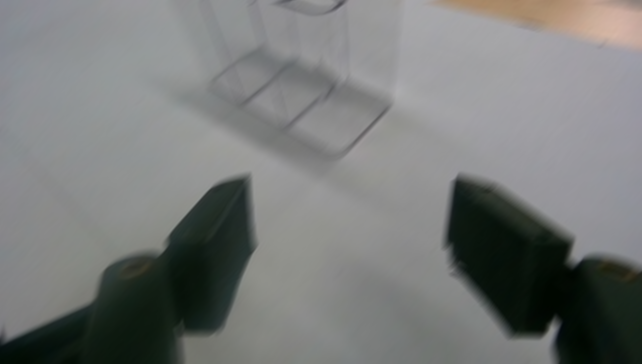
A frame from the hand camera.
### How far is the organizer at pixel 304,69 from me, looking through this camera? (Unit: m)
The organizer at pixel 304,69 sits about 0.161m away.

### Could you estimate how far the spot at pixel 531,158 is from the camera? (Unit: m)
It's roughly 0.179m from the lens.

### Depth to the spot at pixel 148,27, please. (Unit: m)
0.309m from the camera.

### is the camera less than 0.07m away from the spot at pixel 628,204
no

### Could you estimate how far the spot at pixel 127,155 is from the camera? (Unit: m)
Roughly 0.212m.

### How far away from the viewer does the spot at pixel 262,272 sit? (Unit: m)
Estimated at 0.158m.

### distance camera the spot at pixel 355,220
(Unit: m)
I'd estimate 0.168m.

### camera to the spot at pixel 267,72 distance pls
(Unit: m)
About 0.182m.

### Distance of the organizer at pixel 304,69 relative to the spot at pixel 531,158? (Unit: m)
Estimated: 0.132m.

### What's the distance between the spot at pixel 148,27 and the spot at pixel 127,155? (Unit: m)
I get 0.165m.

